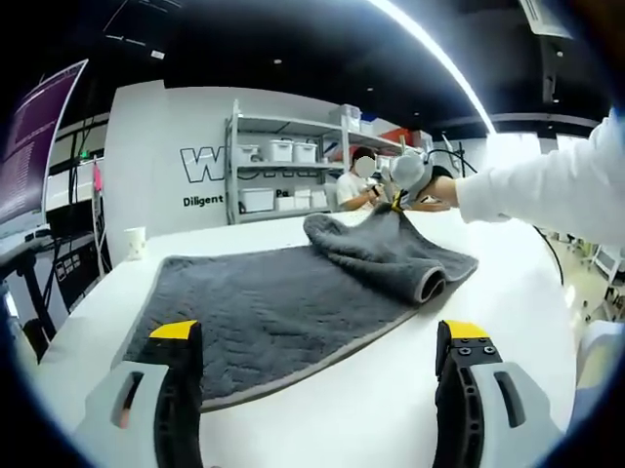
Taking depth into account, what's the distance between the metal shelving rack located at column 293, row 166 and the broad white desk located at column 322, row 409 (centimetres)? 241.1cm
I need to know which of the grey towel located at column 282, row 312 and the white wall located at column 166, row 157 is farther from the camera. the white wall
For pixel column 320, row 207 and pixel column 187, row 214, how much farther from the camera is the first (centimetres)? 58.9cm
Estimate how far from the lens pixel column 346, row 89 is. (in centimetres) 281.8cm
